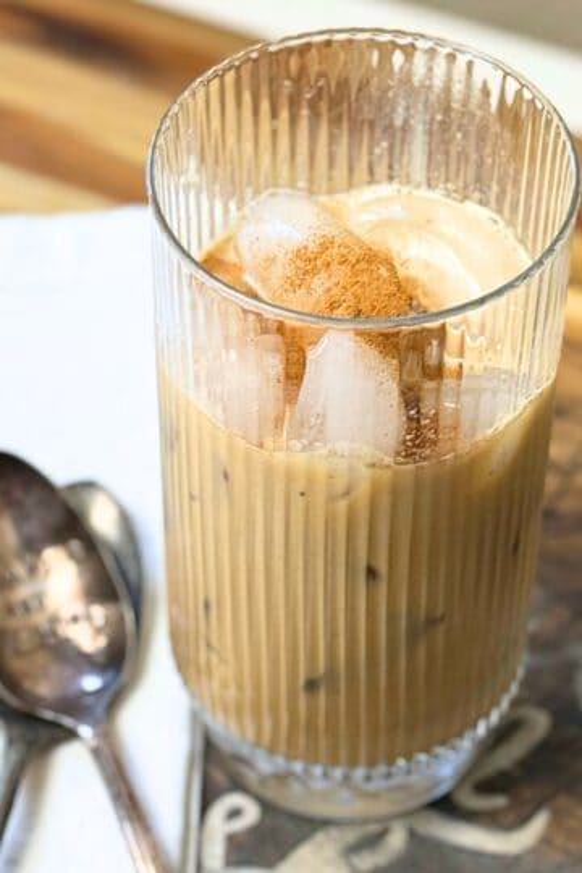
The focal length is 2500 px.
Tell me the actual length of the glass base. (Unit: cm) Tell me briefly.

In the real world, the longest dimension of the glass base is about 4.8cm.

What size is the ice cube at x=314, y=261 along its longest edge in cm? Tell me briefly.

Lengthwise, the ice cube at x=314, y=261 comes in at around 3.5cm.

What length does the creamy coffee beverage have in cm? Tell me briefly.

The longest measurement of the creamy coffee beverage is around 10.7cm.

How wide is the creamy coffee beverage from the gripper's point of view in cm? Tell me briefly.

In reality, the creamy coffee beverage is 7.0cm wide.

